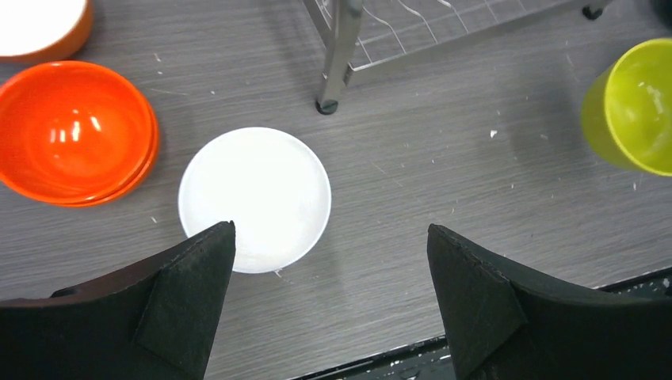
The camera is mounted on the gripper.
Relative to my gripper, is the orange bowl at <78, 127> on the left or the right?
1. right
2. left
2.
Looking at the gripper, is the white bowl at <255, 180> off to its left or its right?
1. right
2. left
2.
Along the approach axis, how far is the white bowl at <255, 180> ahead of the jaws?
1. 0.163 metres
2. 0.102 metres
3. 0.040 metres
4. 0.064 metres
2.
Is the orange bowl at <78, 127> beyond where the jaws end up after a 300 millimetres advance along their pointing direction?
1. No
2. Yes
1.
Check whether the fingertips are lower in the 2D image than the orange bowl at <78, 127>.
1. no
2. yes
2.
